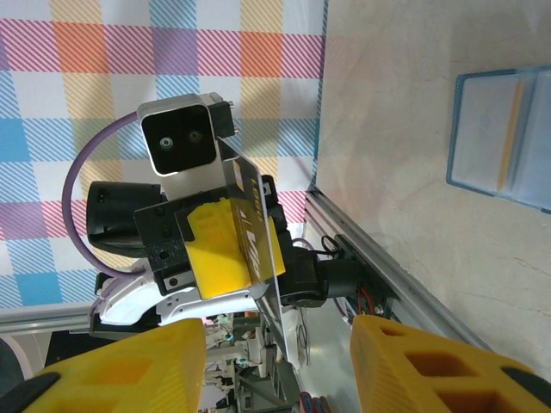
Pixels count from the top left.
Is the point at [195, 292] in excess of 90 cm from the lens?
No.

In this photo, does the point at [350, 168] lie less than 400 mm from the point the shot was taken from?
No.

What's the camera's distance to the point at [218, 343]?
About 142.3 cm.

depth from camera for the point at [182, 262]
About 23.5 cm.

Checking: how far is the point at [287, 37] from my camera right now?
About 70.9 cm.

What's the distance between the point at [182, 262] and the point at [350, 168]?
About 41.3 cm.

